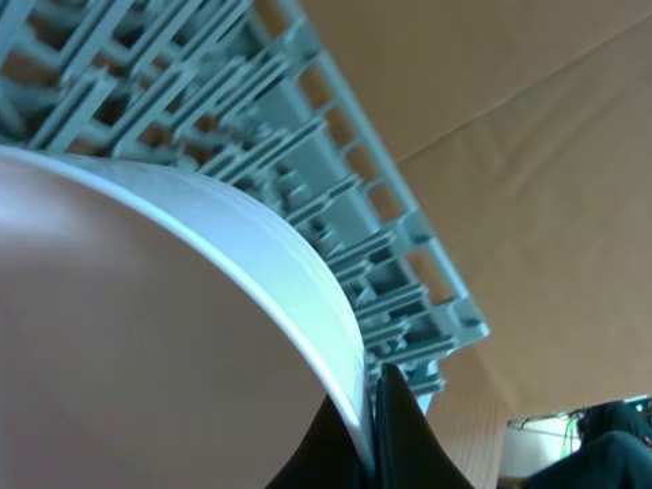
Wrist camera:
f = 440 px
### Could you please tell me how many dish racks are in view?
One

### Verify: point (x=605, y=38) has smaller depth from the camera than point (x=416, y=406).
No.

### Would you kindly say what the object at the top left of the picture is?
A grey-blue dish rack

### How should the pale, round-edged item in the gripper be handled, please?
Grip its rim gently and firmly

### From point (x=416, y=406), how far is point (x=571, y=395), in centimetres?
62.7

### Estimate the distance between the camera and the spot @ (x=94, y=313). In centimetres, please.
13.6

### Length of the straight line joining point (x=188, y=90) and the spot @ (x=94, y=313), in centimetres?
24.5

